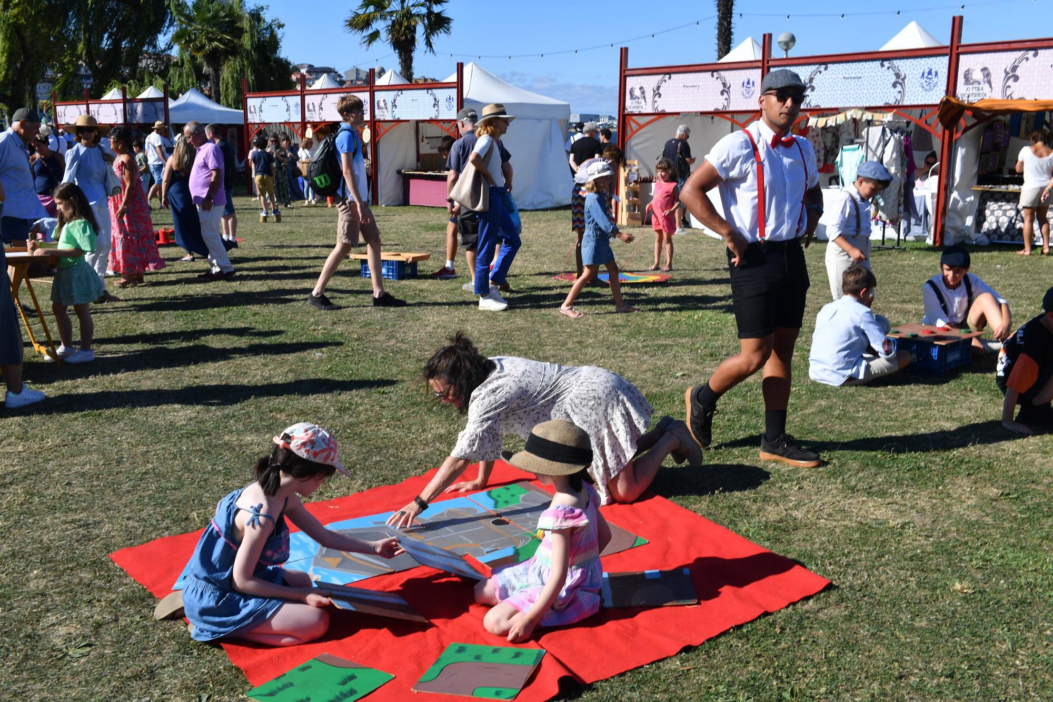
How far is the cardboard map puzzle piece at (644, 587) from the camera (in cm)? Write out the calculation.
Edge pixels: (601, 591), (694, 586)
Real size ≈ 37.5 cm
Size in the image = sqrt((694 - 601)^2 + (591 - 586)^2) = 93 px
Focal length ≈ 880 px
Depth = focal length * real size / size in the image = 880 * 37.5 / 93 = 354.8 cm
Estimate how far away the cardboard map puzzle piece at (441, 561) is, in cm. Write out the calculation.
Edge pixels: (401, 546), (484, 575)
Real size ≈ 35.3 cm
Size in the image = sqrt((484 - 401)^2 + (575 - 546)^2) = 88 px
Depth = focal length * real size / size in the image = 880 * 35.3 / 88 = 353.0 cm
